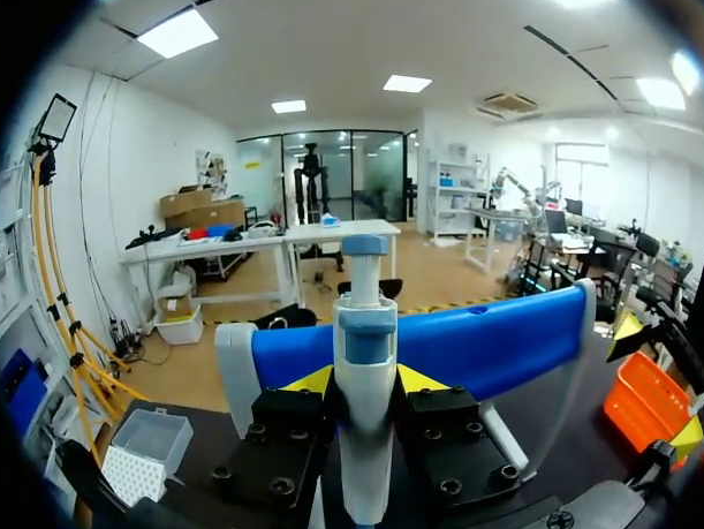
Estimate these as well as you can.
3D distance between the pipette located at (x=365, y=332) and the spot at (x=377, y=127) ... 6.00 m
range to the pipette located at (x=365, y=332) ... 0.08 m
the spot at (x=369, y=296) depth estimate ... 0.09 m
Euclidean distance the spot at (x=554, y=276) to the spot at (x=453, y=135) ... 3.72 m
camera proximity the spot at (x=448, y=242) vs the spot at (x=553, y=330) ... The spot at (x=553, y=330)
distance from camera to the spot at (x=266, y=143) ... 5.00 m
